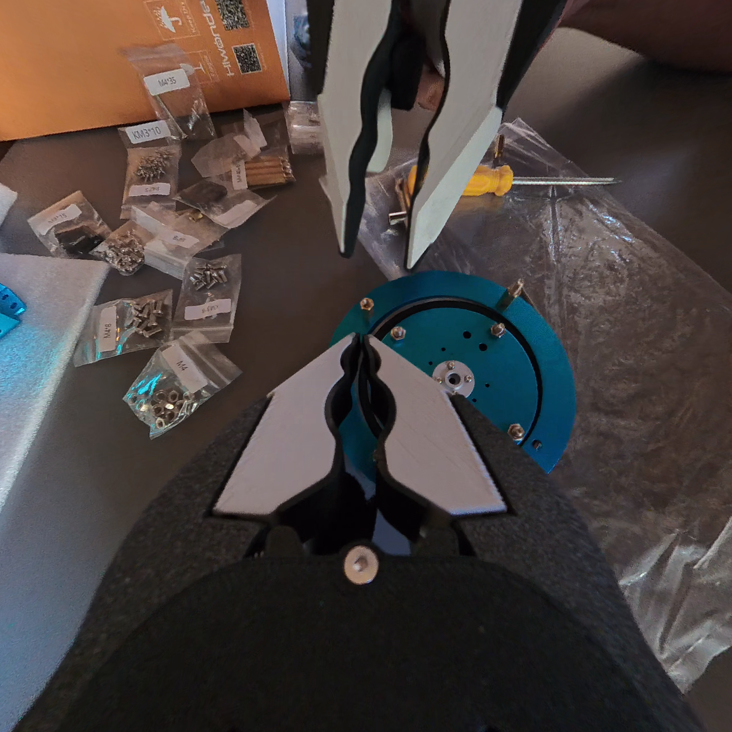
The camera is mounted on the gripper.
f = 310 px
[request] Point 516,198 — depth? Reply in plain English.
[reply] Point 516,198 sits about 21.6cm away.
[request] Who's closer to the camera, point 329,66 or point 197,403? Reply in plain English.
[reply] Point 329,66, I think.
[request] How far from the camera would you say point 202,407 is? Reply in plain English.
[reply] Point 202,407 sits about 17.5cm away.
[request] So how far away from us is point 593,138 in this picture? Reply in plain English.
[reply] Roughly 23.2cm.
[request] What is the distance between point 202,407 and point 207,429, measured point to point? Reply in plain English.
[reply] It comes to 1.3cm.
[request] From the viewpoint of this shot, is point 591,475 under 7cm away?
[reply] no
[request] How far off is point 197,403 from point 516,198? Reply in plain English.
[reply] I'd say 24.7cm.
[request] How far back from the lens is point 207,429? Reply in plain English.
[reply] Looks like 17.1cm.
